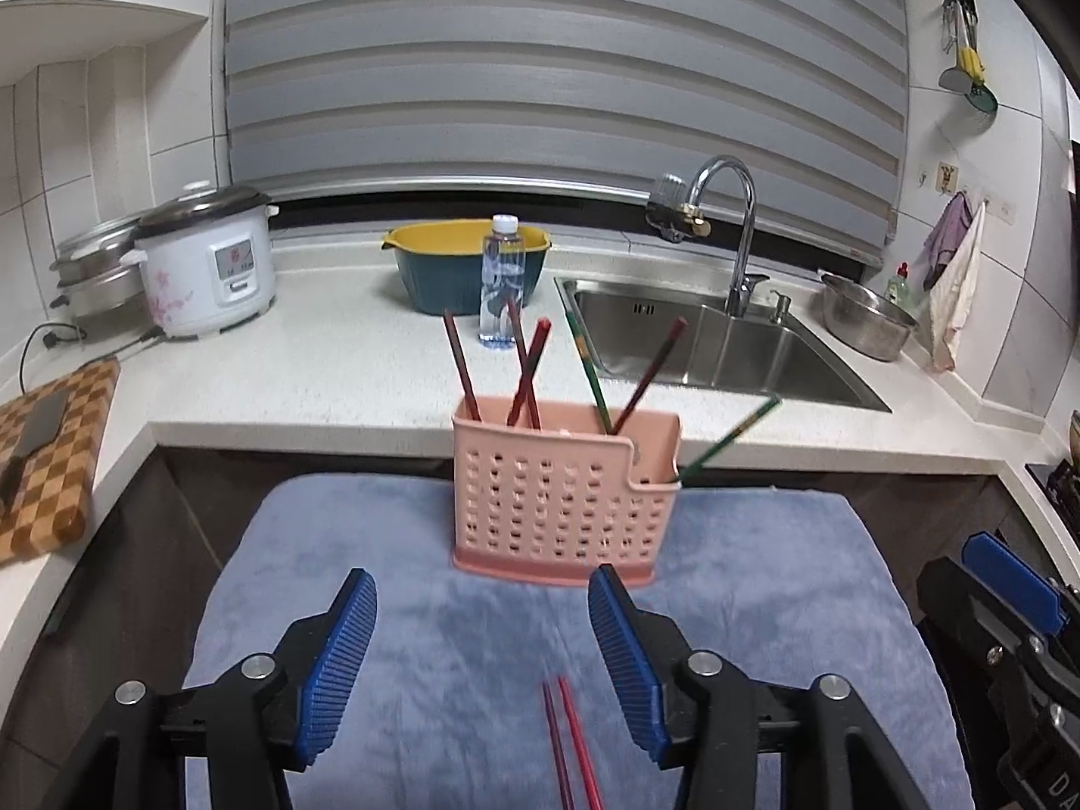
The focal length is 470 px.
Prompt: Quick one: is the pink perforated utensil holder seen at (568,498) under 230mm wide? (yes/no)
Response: yes

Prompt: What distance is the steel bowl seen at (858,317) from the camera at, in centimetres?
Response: Approximately 72.7cm.

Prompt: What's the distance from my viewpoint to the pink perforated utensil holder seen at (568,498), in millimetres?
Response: That's 361mm.

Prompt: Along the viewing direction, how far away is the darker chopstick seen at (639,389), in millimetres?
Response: Approximately 332mm.

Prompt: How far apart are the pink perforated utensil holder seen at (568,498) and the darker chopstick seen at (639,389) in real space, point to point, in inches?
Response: It comes to 4.0in.

